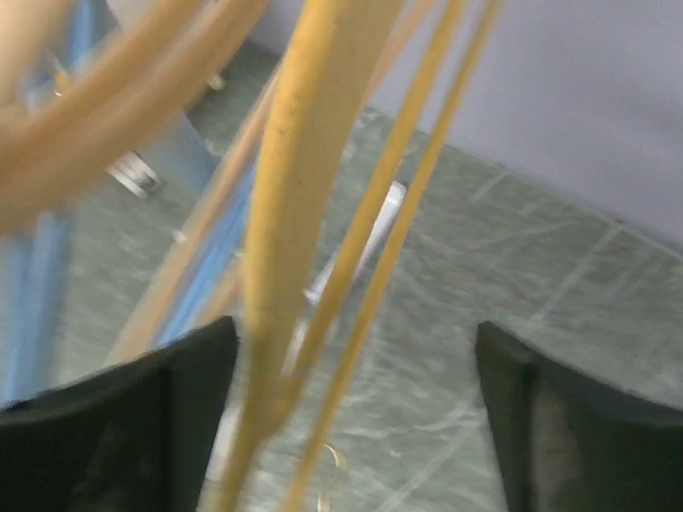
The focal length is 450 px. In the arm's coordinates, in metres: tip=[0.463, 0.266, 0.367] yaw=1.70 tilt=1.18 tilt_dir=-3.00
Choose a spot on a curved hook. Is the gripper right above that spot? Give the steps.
Curved hook: pixel (325, 496)
Spot straight below the gripper: (377, 381)
Error right in the picture: about -0.053 m
Error up in the picture: about -0.116 m
Picture right, in the arm's axes = (cos(yaw), sin(yaw)) = (cos(1.70), sin(1.70)) = (-0.129, 0.992)
Picture up, in the arm's axes = (-sin(yaw), cos(yaw)) = (-0.992, -0.129)
Move = error right * picture right + error up * picture up = -0.053 * (-0.129, 0.992) + (-0.116) * (-0.992, -0.129) = (0.122, -0.038) m
Goal = tip + move = (0.463, 0.266) + (0.122, -0.038) = (0.585, 0.228) m
Distance to move = sqrt(0.122^2 + (-0.038)^2) = 0.128 m
Lined up (within 0.02 m)? 0.128 >= 0.02, so no
